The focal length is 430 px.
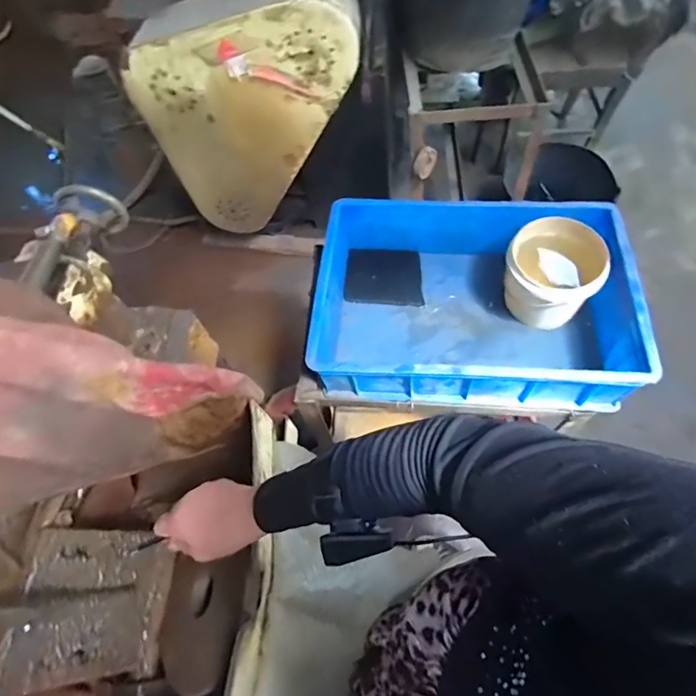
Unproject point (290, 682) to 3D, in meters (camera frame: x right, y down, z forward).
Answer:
(-0.066, 0.400, 0.560)

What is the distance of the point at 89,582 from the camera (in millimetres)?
554

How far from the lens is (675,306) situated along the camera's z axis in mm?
1505

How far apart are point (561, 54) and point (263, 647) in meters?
1.792

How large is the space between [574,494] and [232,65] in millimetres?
1153

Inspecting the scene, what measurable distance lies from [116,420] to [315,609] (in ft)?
1.165

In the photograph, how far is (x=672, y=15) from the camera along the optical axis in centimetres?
119.9

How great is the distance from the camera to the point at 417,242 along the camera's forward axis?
34.02 inches

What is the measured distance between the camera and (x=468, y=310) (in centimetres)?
83.7

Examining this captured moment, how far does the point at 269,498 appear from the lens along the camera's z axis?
0.438 m

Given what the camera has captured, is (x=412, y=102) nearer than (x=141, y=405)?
No

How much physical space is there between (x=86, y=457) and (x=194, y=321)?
35.9cm

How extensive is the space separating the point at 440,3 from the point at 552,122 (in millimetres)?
1218

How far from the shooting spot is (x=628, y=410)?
1375 millimetres

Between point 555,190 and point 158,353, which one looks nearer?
point 158,353

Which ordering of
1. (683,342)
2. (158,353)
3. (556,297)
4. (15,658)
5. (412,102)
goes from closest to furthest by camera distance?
(15,658) < (556,297) < (158,353) < (412,102) < (683,342)

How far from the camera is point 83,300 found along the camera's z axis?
670mm

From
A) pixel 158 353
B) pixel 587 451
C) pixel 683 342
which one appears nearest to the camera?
pixel 587 451

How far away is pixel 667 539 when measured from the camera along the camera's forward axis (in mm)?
171

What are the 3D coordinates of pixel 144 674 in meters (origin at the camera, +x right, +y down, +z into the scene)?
(-0.246, 0.396, 0.580)

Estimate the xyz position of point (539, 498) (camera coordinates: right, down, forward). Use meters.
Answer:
(0.104, 0.080, 0.234)

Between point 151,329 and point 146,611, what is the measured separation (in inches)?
17.37

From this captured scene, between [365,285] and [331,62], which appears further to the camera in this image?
[331,62]
